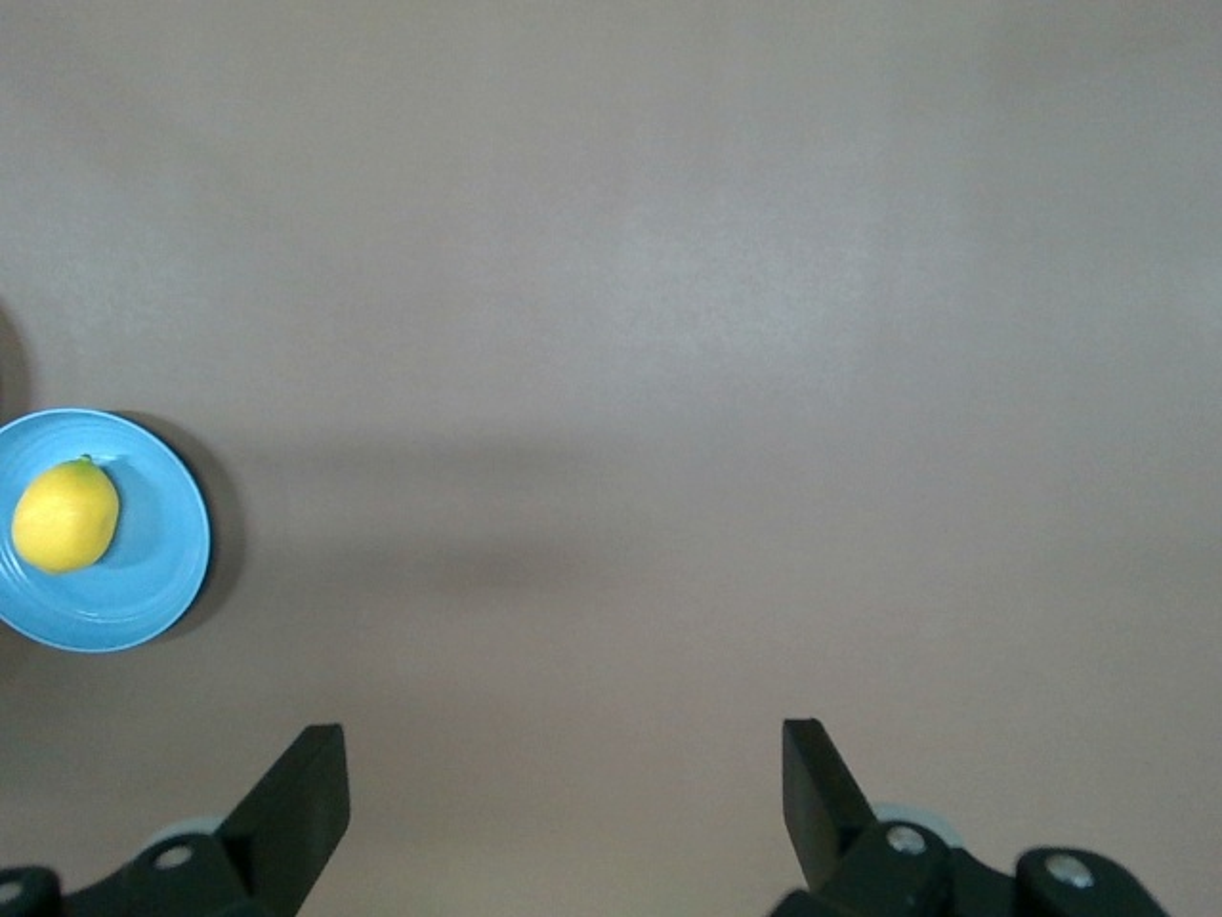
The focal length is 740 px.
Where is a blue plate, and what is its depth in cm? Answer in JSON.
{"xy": [107, 606], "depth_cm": 60.2}
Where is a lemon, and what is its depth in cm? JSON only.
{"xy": [65, 514], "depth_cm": 54.0}
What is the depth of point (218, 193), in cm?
57.0
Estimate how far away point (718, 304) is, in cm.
58.7
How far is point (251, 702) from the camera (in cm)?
62.5
